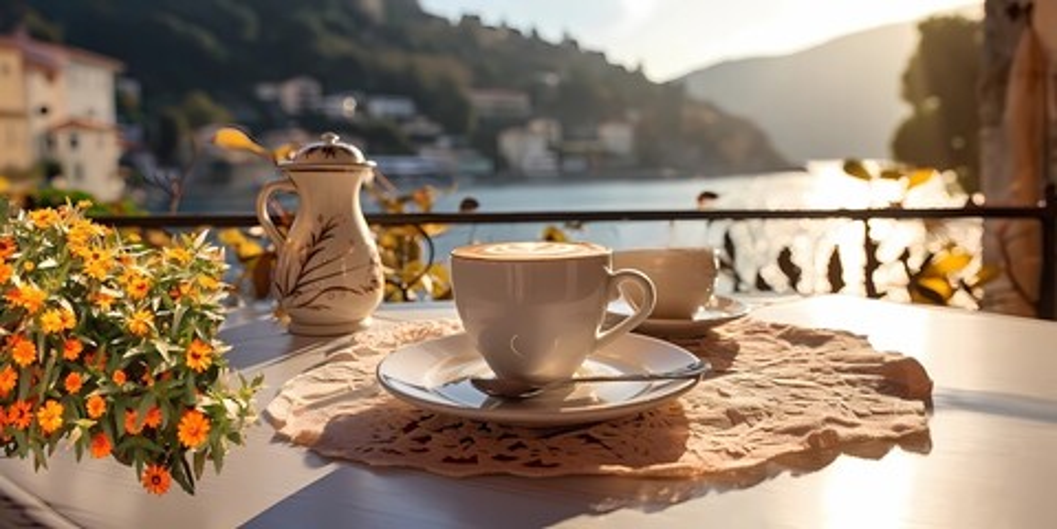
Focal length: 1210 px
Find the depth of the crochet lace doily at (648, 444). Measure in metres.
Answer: Approximately 0.571 m
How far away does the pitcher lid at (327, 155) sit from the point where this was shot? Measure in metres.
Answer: Approximately 0.831 m
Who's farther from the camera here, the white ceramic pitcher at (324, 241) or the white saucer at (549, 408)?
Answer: The white ceramic pitcher
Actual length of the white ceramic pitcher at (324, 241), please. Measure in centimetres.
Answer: Approximately 13.4 cm
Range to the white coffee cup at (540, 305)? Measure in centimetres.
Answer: Approximately 61.3 cm
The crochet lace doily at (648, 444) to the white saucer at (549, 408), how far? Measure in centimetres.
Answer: Approximately 5.2 cm
